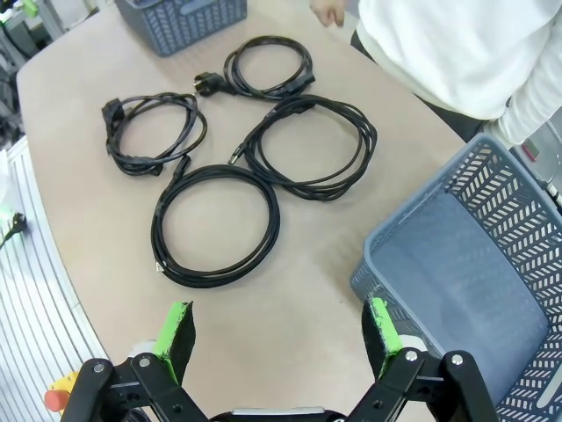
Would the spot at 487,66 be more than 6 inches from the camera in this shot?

yes

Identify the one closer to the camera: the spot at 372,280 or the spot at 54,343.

the spot at 372,280

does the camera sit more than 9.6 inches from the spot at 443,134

yes

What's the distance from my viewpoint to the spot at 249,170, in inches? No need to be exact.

17 inches

